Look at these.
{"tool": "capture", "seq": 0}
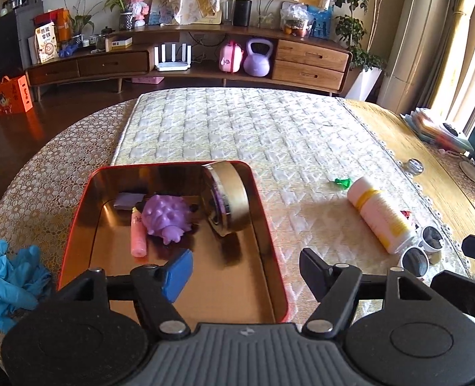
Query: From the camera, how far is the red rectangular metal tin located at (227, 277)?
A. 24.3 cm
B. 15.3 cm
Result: A.
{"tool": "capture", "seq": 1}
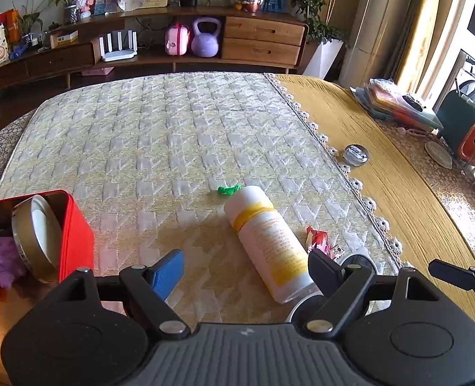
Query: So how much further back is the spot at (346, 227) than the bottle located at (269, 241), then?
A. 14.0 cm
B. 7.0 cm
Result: B.
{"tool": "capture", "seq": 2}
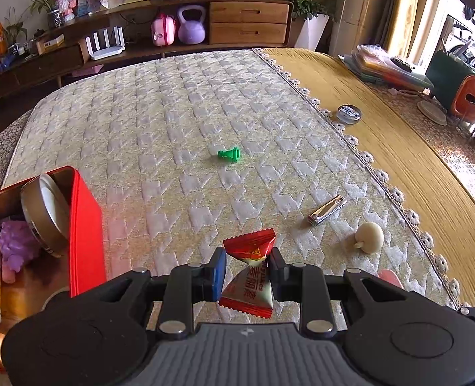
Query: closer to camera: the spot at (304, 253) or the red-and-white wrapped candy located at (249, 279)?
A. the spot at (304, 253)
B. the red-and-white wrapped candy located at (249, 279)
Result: B.
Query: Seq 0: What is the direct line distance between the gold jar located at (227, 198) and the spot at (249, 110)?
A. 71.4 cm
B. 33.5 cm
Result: B.
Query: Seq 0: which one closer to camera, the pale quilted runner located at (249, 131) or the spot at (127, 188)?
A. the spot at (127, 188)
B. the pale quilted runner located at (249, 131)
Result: A.
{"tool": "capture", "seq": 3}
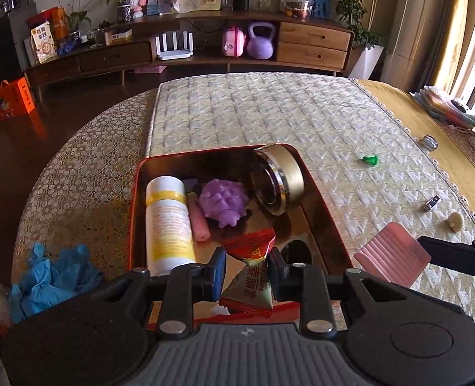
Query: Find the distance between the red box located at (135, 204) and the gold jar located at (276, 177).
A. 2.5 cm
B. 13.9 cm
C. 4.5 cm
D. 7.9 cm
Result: B.
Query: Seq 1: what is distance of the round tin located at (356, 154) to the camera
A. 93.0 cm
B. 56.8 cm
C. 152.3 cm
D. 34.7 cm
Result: D.
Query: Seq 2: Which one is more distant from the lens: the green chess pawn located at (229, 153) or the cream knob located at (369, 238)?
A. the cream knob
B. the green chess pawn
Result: B.
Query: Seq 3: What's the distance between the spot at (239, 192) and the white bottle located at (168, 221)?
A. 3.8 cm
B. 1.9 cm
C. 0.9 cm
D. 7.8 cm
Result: D.
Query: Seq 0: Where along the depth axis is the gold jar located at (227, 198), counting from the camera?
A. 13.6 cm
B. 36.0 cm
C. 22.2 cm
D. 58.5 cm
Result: C.
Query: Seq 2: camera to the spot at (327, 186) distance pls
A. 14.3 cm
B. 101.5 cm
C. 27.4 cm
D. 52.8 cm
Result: C.
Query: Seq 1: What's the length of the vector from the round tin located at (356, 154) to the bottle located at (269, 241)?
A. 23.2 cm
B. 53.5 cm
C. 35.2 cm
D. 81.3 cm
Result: A.
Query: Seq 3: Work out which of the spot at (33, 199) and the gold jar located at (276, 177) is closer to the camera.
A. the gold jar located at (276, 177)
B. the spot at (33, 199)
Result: A.
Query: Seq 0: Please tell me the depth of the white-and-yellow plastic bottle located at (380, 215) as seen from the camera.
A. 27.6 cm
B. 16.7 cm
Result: A.
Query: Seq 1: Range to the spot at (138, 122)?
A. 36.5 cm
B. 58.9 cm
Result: A.
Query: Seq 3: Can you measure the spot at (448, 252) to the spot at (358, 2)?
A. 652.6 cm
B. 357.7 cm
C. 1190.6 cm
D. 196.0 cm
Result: D.
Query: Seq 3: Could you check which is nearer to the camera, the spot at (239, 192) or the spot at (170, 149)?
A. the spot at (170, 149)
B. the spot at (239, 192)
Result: B.
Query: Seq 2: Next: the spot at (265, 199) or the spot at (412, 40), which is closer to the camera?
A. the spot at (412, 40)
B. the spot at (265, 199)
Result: B.
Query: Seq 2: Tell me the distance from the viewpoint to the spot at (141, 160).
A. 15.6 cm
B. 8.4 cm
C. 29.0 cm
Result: C.
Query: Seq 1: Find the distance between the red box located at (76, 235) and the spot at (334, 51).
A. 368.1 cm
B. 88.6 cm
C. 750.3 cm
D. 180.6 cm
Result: D.
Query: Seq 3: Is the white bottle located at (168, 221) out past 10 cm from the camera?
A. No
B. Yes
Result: B.
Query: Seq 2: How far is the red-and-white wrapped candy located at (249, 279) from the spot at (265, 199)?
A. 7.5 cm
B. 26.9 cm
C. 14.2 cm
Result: C.
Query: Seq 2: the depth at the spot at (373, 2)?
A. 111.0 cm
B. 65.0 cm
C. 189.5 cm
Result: A.
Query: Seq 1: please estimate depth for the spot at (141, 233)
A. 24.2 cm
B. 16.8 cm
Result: A.
